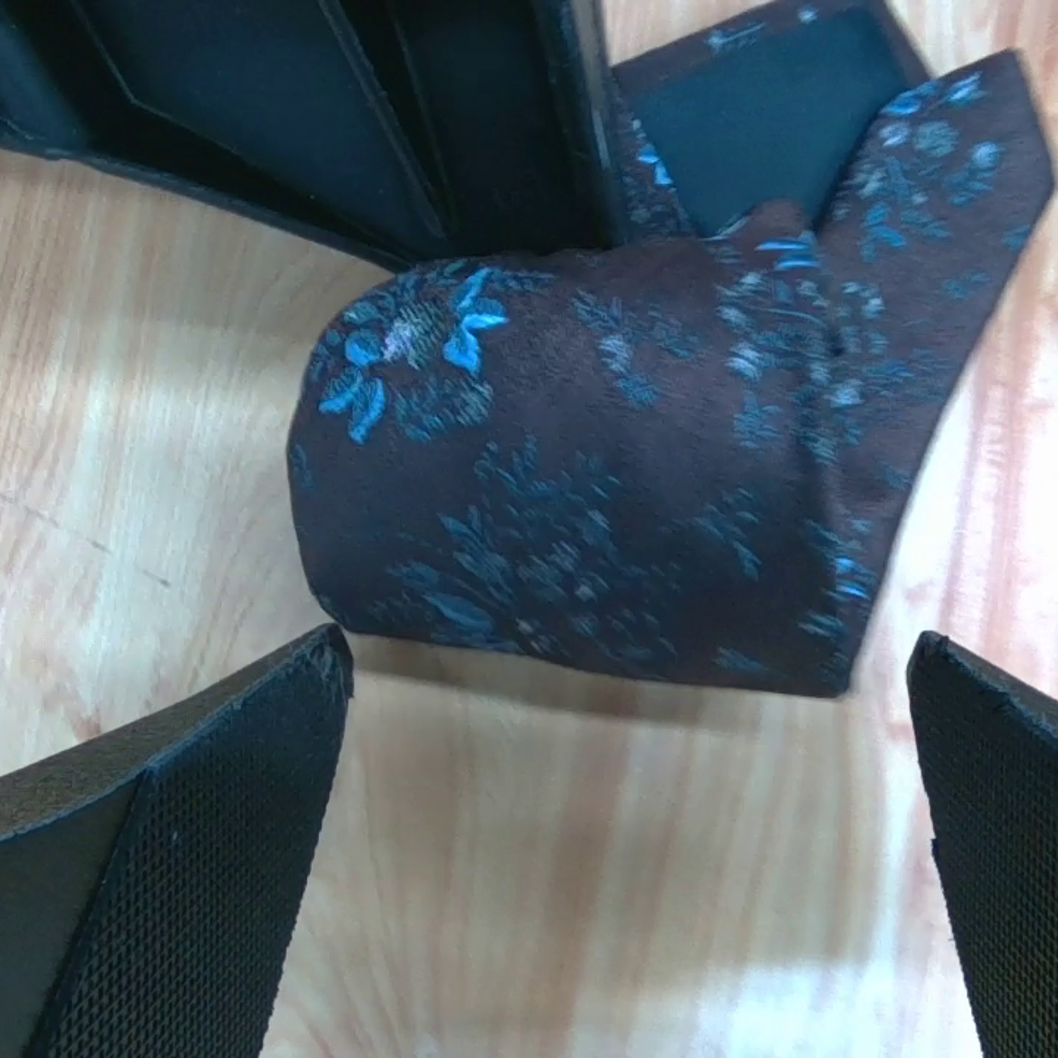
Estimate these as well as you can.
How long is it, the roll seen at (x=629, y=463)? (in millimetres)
That's around 102 millimetres.
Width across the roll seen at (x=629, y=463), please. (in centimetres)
Something like 6.0 centimetres.
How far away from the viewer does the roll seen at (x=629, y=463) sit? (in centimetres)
Approximately 10.9 centimetres.
